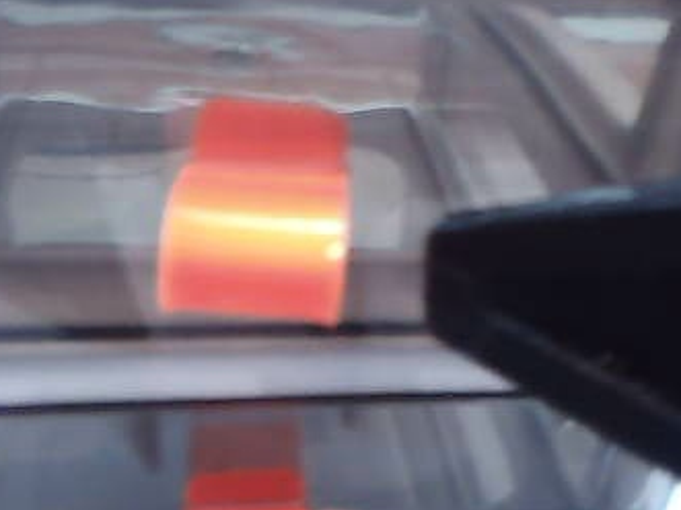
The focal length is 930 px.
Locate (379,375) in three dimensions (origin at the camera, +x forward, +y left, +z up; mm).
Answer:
(113, -5, -15)

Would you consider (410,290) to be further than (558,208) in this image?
Yes

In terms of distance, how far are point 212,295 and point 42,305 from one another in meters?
0.028

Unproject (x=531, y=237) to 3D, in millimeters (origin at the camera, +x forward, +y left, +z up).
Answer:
(85, -18, 2)

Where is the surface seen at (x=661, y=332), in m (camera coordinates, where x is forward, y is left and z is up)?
(0.079, -0.027, -0.006)

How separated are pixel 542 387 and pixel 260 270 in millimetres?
28

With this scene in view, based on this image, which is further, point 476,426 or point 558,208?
point 476,426

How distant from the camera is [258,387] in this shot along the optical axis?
10.9 centimetres

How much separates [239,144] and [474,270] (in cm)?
2.6

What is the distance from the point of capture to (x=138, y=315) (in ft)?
0.343

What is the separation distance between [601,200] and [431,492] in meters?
0.062

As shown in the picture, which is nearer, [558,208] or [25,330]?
[558,208]

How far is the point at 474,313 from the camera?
0.088 metres

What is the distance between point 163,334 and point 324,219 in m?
0.030

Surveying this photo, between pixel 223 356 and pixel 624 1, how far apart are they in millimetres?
58

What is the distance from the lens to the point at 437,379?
4.55 inches

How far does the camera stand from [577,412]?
82 millimetres

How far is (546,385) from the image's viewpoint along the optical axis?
84 mm

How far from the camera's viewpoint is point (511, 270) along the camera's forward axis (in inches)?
3.39

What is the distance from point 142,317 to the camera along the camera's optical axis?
0.105 meters

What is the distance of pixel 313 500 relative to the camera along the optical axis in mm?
123
